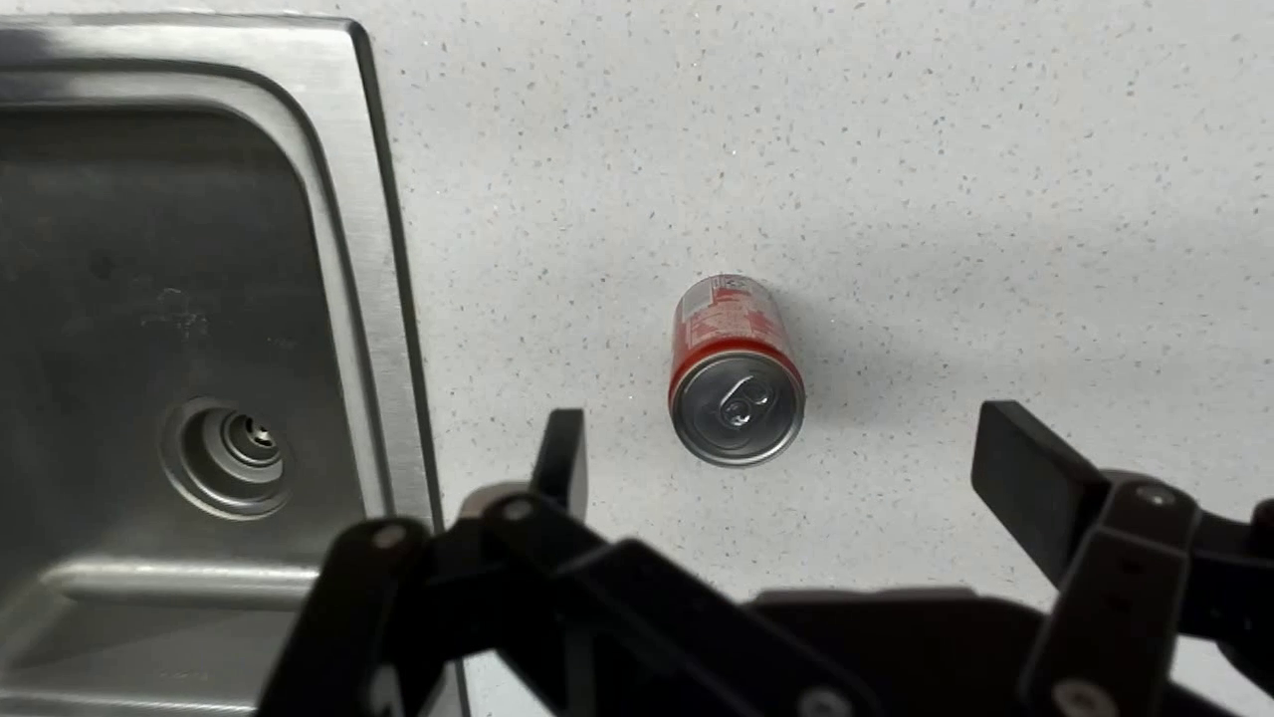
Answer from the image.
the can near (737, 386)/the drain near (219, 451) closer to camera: the can
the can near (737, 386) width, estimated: 5.3 cm
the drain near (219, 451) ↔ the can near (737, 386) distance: 52.0 cm
